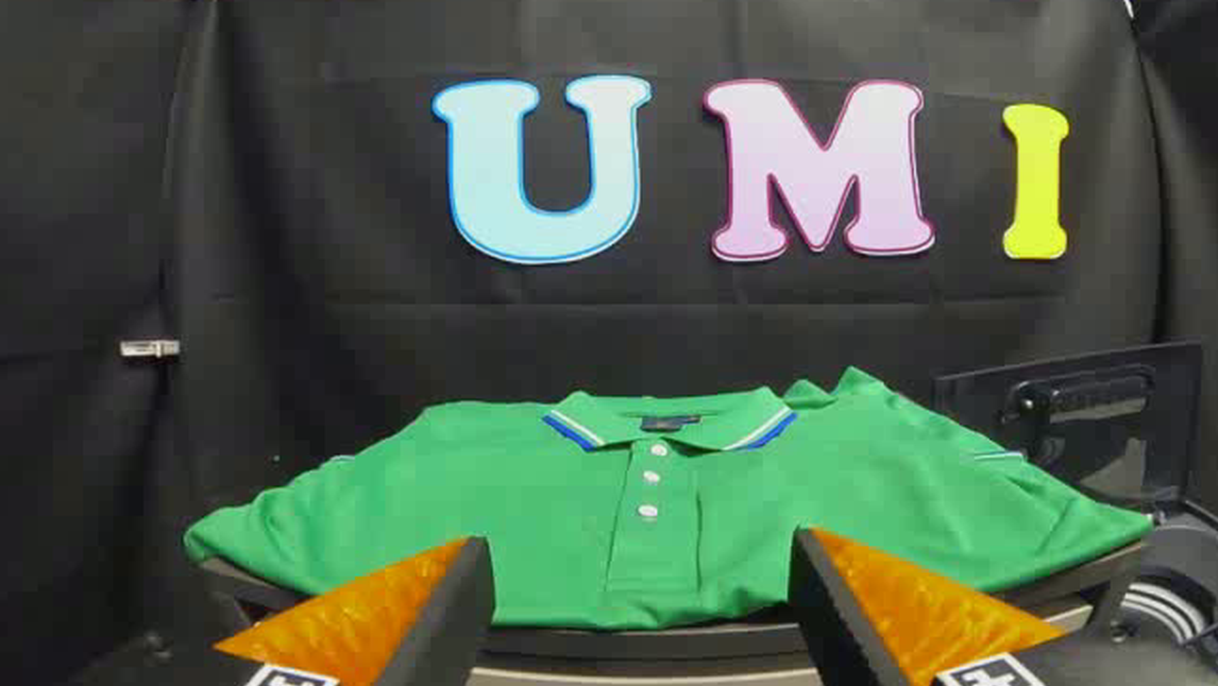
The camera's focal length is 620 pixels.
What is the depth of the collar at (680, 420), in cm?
40.0
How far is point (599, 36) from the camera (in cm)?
89.1
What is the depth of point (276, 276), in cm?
89.2
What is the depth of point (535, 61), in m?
0.889
